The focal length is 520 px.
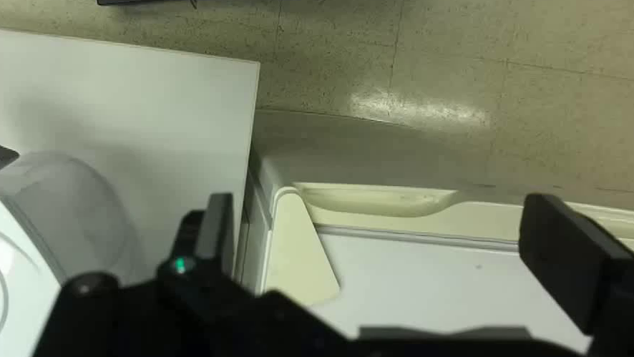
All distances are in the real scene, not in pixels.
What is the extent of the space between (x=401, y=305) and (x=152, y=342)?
48.7cm

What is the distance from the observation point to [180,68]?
25.84 inches

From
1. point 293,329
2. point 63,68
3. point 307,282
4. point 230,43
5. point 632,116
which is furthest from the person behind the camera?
point 632,116

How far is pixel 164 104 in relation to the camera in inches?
26.09

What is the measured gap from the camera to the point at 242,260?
73.0 centimetres

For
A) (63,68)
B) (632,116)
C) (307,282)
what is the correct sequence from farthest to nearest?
(632,116), (63,68), (307,282)

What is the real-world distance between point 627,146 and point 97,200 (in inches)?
65.54

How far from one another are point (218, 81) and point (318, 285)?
11.59 inches

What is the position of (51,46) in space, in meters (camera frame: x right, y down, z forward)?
(-0.331, -0.165, 0.628)

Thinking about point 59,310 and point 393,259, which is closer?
point 59,310

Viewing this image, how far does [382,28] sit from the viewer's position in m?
1.532

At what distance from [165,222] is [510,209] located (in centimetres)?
42.6

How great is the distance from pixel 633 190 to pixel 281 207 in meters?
1.617

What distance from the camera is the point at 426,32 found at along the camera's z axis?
1.554 m

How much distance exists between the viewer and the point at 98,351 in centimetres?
8.7

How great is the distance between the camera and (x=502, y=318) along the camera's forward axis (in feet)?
1.945

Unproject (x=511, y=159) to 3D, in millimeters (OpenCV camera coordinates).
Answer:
(598, -61, 1671)

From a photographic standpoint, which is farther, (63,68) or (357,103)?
(357,103)

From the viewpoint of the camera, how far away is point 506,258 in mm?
575

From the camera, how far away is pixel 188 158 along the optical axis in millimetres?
683

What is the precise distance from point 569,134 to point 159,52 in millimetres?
1427

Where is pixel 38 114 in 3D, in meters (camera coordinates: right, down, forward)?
(-0.354, -0.082, 0.641)
